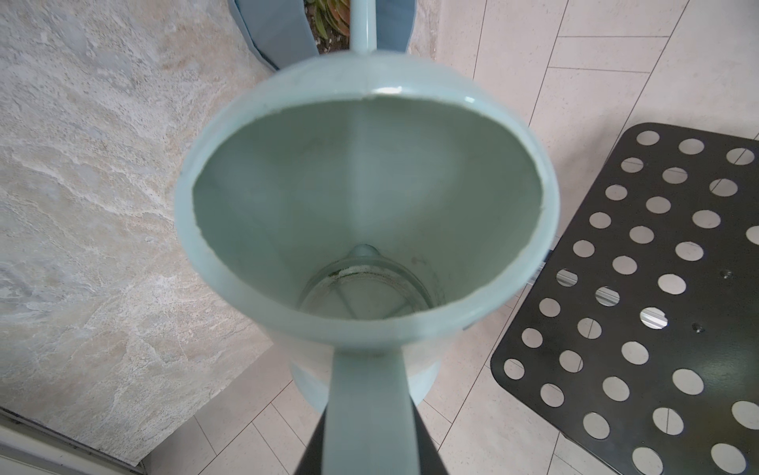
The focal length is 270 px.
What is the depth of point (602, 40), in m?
0.385
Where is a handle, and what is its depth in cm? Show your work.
Location: (370, 431)
Edges: (326, 412), (412, 412)
Apparent size = 412 - 326 = 86 px
True size ≈ 1.8 cm
Distance from the camera = focal length * true size / apparent size = 270 * 1.8 / 86 = 5.7 cm
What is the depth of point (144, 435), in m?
0.355
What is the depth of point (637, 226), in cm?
33.5
